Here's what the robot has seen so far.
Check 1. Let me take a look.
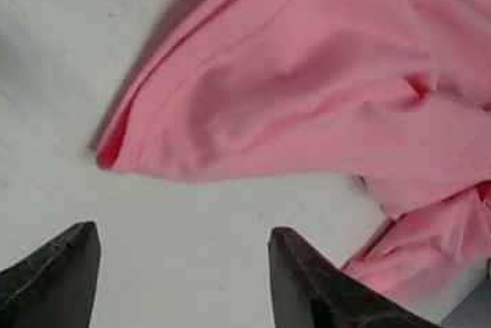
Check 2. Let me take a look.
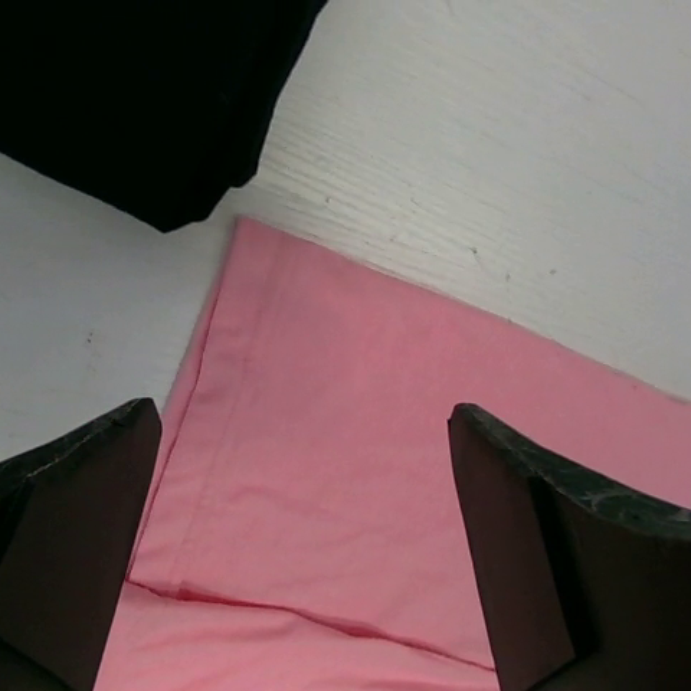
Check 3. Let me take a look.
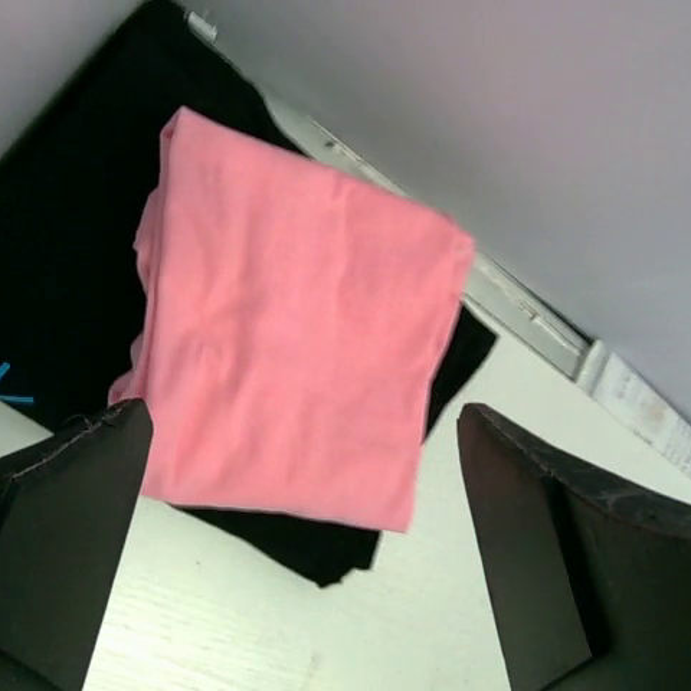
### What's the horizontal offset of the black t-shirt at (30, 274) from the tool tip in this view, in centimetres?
left 13.7

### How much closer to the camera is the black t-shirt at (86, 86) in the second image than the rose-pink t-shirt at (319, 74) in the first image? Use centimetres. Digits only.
6.1

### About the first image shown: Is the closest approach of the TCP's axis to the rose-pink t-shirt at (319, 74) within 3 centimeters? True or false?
False.

